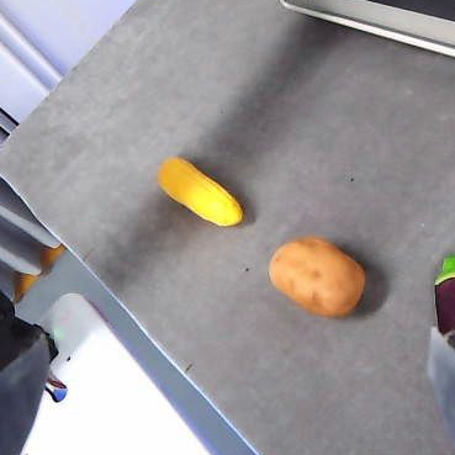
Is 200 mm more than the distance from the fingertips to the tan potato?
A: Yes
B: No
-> B
